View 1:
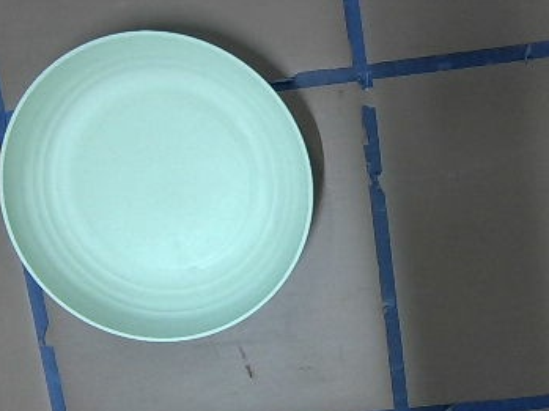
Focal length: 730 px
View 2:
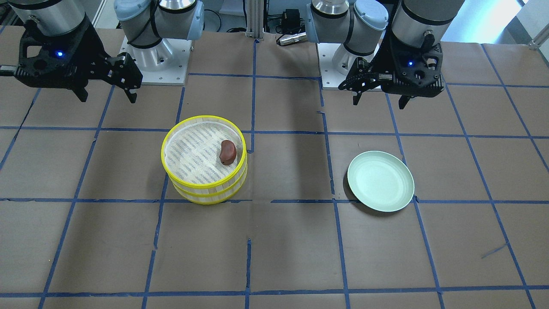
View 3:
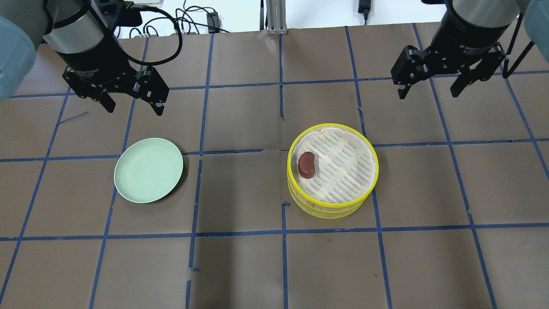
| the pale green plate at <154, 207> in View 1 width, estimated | 19.9 cm |
